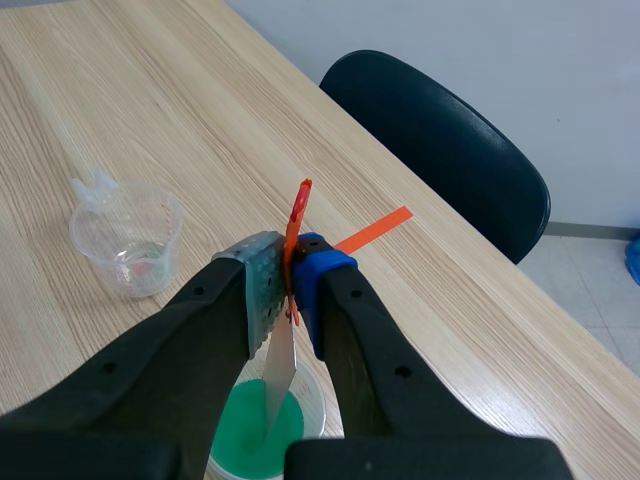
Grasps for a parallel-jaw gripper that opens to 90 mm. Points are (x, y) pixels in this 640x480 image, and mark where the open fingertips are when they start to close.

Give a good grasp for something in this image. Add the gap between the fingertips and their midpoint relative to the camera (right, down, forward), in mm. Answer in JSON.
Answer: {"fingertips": [[57, 235], [125, 227]], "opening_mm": 57, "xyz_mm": [-219, -6, 364]}

